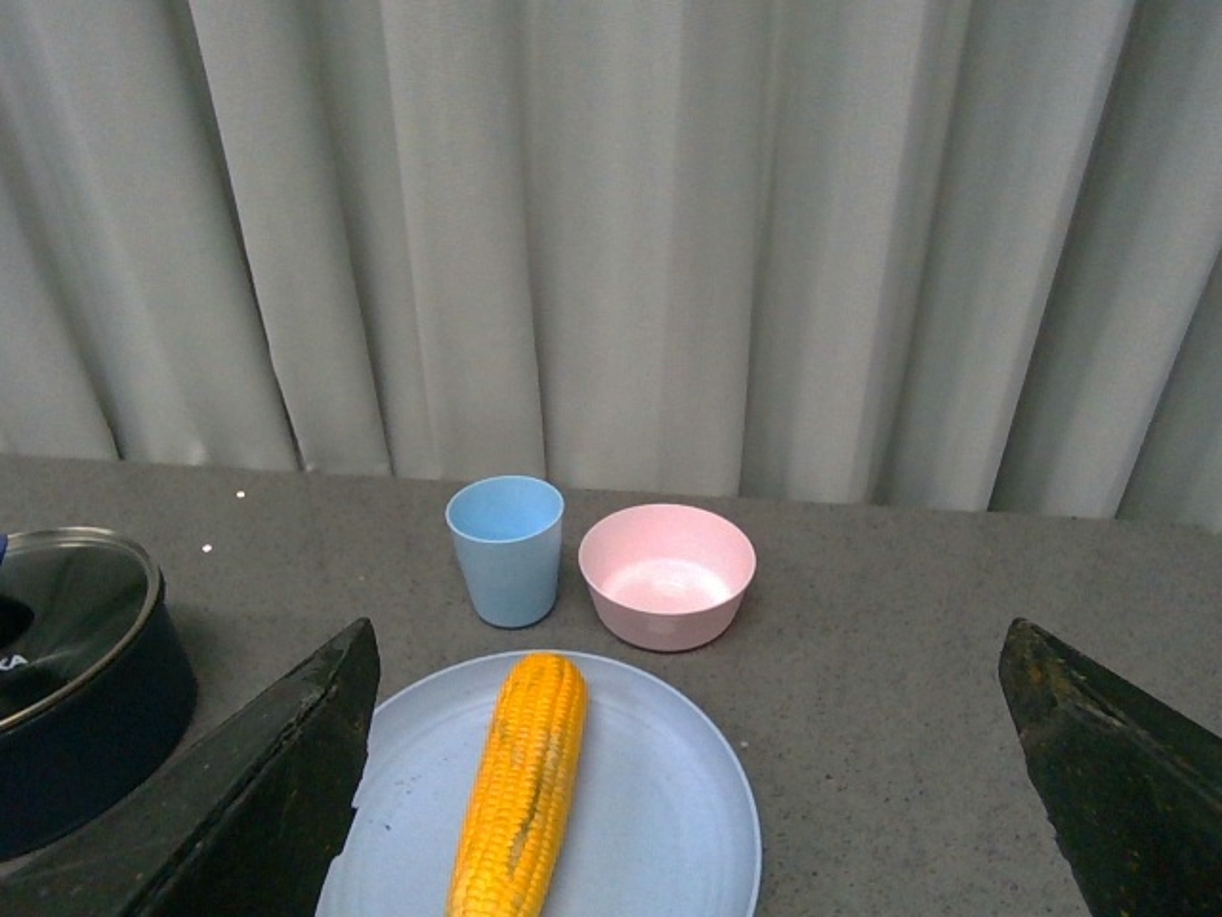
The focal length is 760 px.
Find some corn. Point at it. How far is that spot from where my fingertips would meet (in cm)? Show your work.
Where the fingertips would meet: pixel (671, 638), depth ~ 10.0 cm
Corn: pixel (520, 803), depth ~ 34.7 cm
Forward = object depth - fingertip depth = 34.7 - 10.0 = 24.7 cm
Right of the fingertips ~ -5.0 cm
Down from the fingertips ~ 13.1 cm
Straight-line distance = sqrt(forward**2 + right**2 + down**2) = sqrt(24.7**2 + (-5.0)**2 + 13.1**2) = 28.4 cm
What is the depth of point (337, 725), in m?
0.086
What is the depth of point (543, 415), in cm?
65.8
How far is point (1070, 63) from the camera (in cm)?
47.8
